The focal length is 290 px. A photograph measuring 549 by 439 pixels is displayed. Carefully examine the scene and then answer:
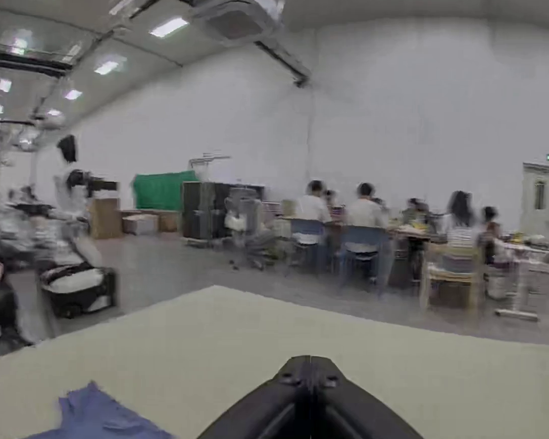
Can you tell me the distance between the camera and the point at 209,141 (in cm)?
816.2

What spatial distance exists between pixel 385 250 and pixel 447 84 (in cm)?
430.6

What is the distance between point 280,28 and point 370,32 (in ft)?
11.73

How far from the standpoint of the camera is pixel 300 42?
6.52 m

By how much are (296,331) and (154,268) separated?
3.46 meters

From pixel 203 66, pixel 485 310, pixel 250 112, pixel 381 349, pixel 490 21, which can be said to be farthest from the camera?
pixel 203 66

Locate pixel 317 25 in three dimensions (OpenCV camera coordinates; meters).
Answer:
(0.925, -4.912, 6.191)

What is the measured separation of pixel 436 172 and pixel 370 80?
98.26 inches

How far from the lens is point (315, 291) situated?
325.6cm

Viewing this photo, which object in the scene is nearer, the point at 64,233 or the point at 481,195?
the point at 64,233

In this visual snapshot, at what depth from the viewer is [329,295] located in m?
3.09

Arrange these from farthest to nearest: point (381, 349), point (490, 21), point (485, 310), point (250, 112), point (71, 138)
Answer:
1. point (250, 112)
2. point (490, 21)
3. point (485, 310)
4. point (71, 138)
5. point (381, 349)

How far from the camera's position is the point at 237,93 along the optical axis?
7573 millimetres

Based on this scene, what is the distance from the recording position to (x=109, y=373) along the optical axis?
0.74 m

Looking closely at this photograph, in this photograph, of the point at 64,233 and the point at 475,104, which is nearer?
the point at 64,233

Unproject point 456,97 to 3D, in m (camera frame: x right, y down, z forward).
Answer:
(3.618, -2.589, 4.763)

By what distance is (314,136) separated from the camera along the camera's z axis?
6.45 meters

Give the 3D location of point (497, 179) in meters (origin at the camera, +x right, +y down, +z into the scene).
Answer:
(4.295, -0.876, 4.438)

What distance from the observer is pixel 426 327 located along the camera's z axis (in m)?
2.18

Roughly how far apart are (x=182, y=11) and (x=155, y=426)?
7823 mm

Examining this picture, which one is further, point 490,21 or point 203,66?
point 203,66

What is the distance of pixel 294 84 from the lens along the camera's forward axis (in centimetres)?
665.5

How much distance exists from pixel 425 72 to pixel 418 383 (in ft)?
20.63
